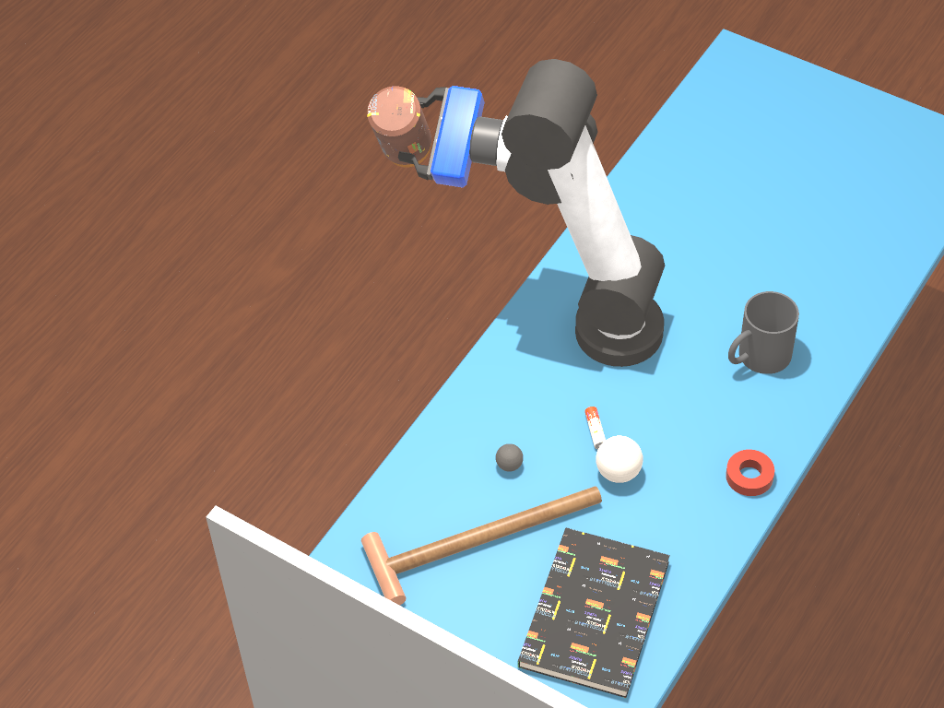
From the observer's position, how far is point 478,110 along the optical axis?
267.6 cm

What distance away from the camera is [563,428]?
279.1 centimetres

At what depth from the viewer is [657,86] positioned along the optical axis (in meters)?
4.367

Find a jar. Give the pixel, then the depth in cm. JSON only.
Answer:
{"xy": [399, 124], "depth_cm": 262.3}

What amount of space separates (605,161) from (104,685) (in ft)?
5.249

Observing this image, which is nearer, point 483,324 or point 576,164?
point 576,164

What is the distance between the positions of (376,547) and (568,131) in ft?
2.070

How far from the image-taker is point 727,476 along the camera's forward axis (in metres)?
2.715

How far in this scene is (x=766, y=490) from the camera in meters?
2.713

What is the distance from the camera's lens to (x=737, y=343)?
9.121ft

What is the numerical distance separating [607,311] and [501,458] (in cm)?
26.7

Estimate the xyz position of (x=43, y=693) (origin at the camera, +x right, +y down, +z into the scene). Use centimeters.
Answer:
(-77.6, 61.6, 346.0)

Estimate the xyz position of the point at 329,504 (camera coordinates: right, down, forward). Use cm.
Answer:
(-27.6, 29.2, 369.3)

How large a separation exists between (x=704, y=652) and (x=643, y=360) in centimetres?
83.4

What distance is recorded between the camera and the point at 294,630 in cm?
245.9

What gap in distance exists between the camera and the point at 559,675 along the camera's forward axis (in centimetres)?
253.7

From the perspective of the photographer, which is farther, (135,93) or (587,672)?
(135,93)

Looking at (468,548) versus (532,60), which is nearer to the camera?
(468,548)
